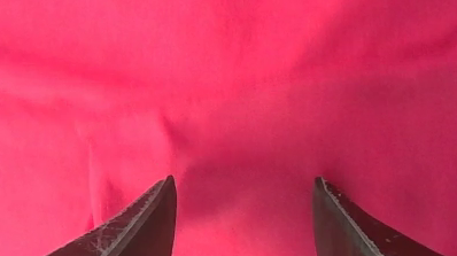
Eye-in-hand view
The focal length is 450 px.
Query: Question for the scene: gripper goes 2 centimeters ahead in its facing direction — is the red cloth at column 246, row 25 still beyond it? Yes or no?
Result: Yes
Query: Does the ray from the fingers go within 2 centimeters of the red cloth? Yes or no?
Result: No
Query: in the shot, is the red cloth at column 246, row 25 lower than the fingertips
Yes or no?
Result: No
